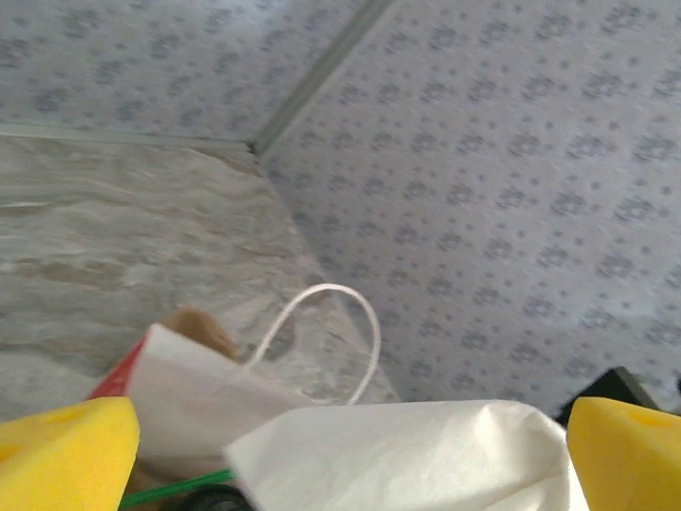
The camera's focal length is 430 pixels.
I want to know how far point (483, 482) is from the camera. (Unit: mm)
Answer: 151 mm
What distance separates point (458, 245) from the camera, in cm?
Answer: 77.1 cm
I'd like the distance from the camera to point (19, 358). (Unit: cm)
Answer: 44.3 cm
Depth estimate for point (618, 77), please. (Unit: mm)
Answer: 603 mm
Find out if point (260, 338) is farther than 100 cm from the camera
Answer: no
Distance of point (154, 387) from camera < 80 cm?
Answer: yes
